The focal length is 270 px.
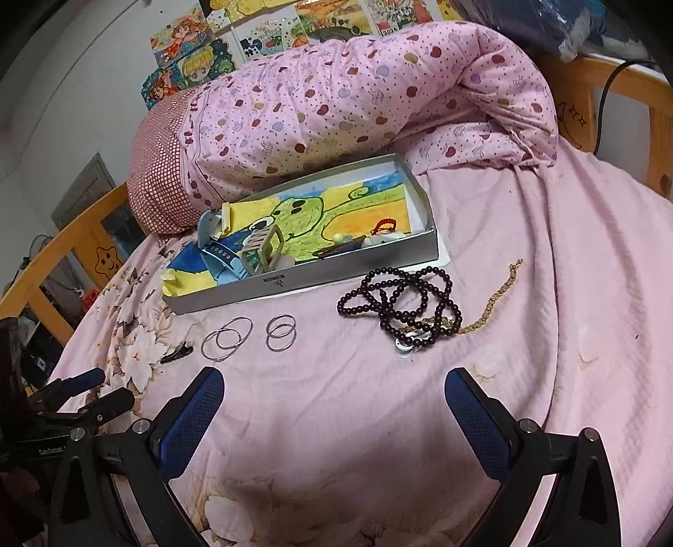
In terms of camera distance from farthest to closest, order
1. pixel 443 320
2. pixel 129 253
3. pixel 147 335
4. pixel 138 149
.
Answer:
pixel 129 253
pixel 138 149
pixel 147 335
pixel 443 320

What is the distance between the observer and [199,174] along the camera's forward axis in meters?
0.420

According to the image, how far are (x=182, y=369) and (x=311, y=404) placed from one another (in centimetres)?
15.8

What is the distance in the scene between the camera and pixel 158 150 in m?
0.454

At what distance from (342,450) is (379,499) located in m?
0.040

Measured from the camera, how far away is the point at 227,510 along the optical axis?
11.0cm

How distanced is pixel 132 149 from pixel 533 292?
86.1 centimetres

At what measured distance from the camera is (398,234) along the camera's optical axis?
0.769ft

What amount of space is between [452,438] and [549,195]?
0.285m

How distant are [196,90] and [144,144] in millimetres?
190

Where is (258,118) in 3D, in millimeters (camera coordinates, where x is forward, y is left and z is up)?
(394, 134, 274)

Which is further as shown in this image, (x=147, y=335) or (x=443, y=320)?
(x=147, y=335)

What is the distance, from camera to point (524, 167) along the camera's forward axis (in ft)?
0.996

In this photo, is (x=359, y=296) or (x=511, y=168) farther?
(x=511, y=168)

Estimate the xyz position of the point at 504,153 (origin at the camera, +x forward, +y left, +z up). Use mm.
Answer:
(308, -248, 185)

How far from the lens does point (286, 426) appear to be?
16.0 cm

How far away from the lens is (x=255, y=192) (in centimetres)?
47.7

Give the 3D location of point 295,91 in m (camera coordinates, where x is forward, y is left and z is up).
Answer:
(0.369, 0.067, 0.311)

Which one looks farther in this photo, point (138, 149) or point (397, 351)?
point (138, 149)

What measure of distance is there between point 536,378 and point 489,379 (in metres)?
0.033

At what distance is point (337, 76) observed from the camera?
1.086 feet

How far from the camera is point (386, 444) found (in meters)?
0.129

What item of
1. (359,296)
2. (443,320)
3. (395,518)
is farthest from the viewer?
(359,296)
